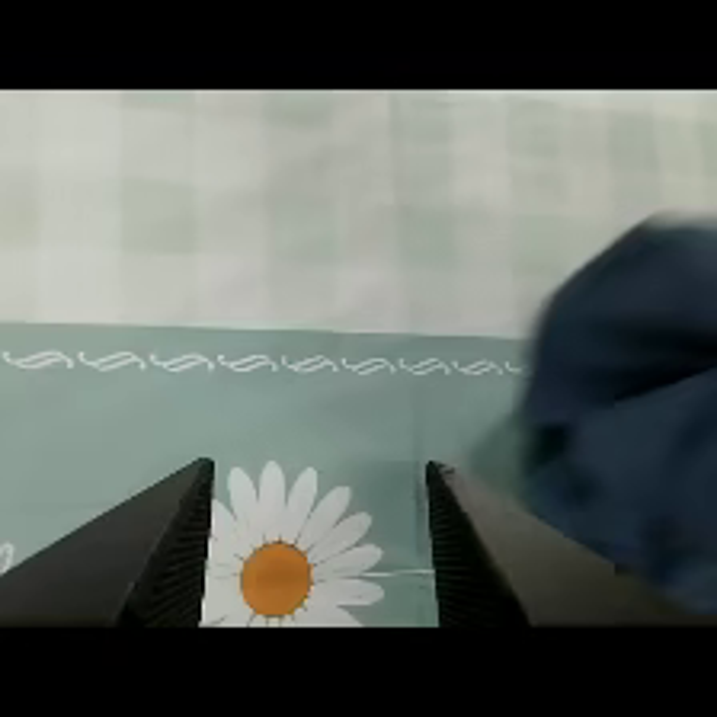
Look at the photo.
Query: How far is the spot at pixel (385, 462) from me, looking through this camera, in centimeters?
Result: 42.6 centimeters
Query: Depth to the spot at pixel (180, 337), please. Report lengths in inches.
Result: 15.7 inches
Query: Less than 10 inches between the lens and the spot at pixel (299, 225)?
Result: no
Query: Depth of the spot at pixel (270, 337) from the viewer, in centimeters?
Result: 41.5 centimeters
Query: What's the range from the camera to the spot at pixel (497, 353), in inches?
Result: 18.1 inches
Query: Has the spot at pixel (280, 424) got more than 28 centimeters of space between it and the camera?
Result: yes
